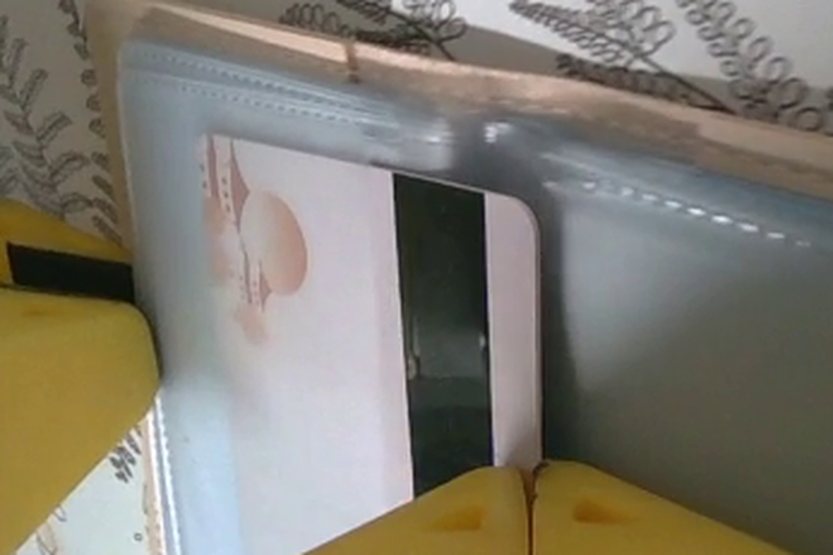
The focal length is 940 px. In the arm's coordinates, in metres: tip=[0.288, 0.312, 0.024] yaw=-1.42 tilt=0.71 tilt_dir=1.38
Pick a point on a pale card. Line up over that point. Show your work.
Pale card: pixel (303, 351)
Going straight down, the gripper lands at: (571, 482)
Offset right in the picture ≈ -0.037 m
Offset up in the picture ≈ 0.007 m
Picture right, in the arm's axes = (cos(yaw), sin(yaw)) = (cos(-1.42), sin(-1.42)) = (0.150, -0.989)
Picture up, in the arm's axes = (-sin(yaw), cos(yaw)) = (0.989, 0.150)
Move = offset right · picture right + offset up · picture up = -0.037 · (0.150, -0.989) + 0.007 · (0.989, 0.150) = (0.001, 0.038) m
Goal = tip + move = (0.288, 0.312) + (0.001, 0.038) = (0.289, 0.350) m
Length of the move = √(0.001² + 0.038²) = 0.038 m
Lined up to begin with (within 0.02 m)? 0.038 ≥ 0.02, so no
